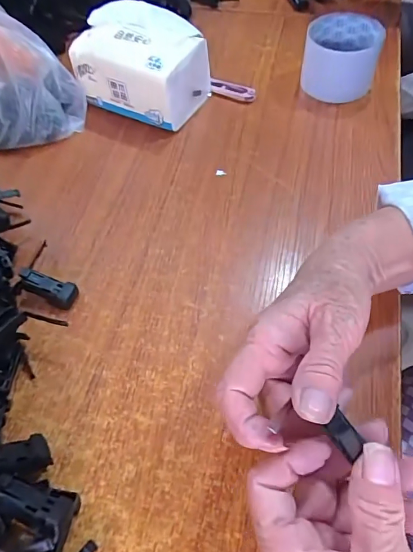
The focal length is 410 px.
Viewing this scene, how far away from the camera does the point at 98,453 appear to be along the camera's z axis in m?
0.288

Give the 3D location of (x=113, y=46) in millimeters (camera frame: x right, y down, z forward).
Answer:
(-96, -237, 420)

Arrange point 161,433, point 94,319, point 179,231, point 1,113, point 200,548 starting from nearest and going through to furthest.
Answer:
point 200,548
point 161,433
point 94,319
point 179,231
point 1,113

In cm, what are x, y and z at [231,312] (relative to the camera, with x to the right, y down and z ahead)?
(2.1, 3.1, 34.2)

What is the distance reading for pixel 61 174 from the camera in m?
0.442

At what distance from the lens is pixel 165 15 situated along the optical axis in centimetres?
45.3

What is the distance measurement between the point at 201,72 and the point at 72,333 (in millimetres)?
327

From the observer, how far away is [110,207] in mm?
409

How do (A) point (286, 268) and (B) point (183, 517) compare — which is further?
(A) point (286, 268)

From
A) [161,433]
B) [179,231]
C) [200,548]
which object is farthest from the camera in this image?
[179,231]

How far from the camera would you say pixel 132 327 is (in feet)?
1.112

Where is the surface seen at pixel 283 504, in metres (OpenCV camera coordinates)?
(0.037, 0.109, 0.193)

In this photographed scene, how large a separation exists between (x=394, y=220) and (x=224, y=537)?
9.10 inches

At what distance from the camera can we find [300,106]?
0.476 metres

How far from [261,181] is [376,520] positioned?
1.056ft

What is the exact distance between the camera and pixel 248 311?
34.3 centimetres

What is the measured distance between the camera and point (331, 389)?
19.2cm

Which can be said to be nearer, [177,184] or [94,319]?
[94,319]

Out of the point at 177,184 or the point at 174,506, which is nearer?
the point at 174,506

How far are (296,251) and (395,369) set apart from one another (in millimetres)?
130

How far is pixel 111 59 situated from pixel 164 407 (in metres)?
0.350

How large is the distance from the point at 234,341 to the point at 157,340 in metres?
0.063

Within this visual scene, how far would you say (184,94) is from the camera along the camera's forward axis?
1.461 ft
